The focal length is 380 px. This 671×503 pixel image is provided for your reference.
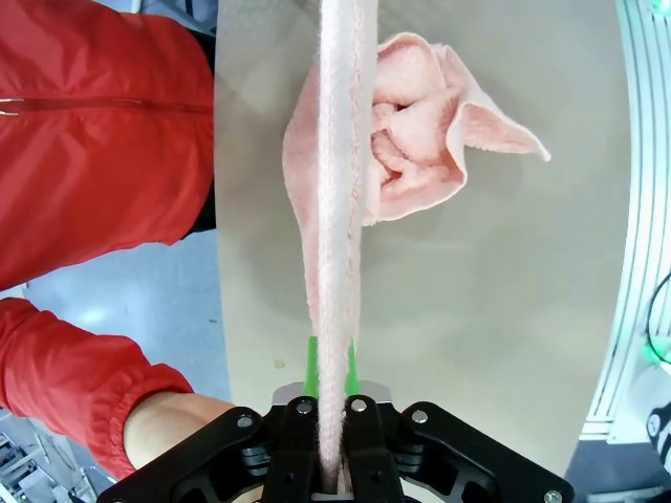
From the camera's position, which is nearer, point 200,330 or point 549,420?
point 549,420

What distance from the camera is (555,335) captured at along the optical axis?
45.2 centimetres

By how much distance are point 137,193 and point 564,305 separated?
59.5 cm

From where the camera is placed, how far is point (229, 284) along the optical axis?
597 mm

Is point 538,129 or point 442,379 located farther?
point 442,379

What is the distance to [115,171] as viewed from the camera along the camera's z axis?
0.416 meters

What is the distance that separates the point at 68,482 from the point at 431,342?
172.97 inches

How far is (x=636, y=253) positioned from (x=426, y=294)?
401 millimetres

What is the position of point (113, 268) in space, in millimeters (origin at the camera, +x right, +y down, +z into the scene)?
(-1252, 63, 1909)

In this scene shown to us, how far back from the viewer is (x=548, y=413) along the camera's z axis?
47.3 cm

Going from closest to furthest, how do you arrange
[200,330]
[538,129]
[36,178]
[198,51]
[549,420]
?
[36,178], [538,129], [549,420], [198,51], [200,330]

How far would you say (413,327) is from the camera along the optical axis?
0.515m

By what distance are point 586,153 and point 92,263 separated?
2.380 metres

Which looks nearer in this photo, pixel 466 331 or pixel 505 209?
pixel 505 209

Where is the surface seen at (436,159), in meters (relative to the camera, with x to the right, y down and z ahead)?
(0.115, -0.110, 0.409)

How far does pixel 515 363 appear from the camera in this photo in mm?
478

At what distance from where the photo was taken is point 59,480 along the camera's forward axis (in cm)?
290.0

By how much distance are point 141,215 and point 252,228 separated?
168mm

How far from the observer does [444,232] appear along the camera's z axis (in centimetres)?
47.6

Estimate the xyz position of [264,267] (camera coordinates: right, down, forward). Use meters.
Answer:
(-0.106, 0.015, 0.568)

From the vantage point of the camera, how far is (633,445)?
132.1 cm

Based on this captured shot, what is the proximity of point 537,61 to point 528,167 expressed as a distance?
0.141 meters

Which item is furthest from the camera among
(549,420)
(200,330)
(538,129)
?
(200,330)
